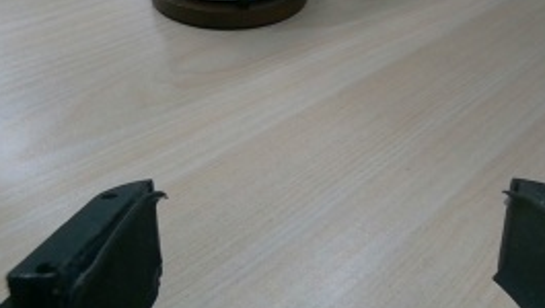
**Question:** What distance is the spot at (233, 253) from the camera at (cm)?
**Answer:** 15.8 cm

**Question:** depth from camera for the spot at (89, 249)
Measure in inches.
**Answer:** 2.8 in

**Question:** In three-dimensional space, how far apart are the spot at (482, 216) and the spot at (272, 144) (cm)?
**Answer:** 9.2 cm

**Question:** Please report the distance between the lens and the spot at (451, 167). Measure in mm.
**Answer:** 192 mm

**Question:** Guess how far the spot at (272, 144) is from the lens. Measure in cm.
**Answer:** 20.1 cm

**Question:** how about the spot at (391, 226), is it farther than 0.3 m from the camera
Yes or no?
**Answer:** no

